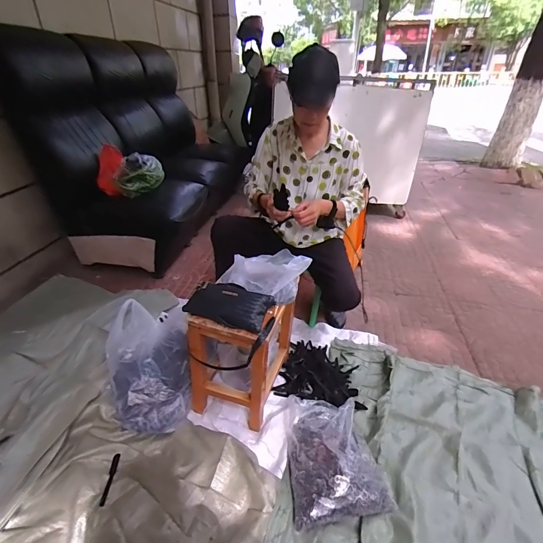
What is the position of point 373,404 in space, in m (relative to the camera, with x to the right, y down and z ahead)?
(0.316, 0.409, 1.040)

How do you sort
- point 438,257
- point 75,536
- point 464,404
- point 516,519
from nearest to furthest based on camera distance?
point 75,536 → point 516,519 → point 464,404 → point 438,257

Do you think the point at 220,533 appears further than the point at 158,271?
No

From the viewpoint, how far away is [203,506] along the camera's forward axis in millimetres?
804

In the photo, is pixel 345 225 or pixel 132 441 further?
pixel 345 225

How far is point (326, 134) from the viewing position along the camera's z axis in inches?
47.14

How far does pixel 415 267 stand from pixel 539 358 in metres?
0.68

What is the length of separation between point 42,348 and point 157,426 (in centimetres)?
42.6

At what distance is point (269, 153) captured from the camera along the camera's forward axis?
1281 millimetres

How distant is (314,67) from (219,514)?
4.028ft

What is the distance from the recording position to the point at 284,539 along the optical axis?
0.74 m

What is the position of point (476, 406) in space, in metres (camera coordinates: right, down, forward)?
(0.654, 0.430, 1.075)

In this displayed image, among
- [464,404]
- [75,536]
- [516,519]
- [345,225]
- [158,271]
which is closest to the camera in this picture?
[75,536]

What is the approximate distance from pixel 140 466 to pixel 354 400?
2.054 ft

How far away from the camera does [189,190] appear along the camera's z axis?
170.7 centimetres

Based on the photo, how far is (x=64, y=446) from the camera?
88.3cm

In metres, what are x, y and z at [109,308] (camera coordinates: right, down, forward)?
(-0.551, 0.126, 1.146)

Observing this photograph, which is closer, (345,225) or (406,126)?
(345,225)

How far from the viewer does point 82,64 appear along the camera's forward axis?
5.378ft

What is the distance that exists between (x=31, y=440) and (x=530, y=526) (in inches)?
48.24

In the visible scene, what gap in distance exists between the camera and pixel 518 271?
1.74 meters

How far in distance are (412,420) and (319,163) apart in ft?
2.99

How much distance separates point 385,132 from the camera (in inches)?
80.33
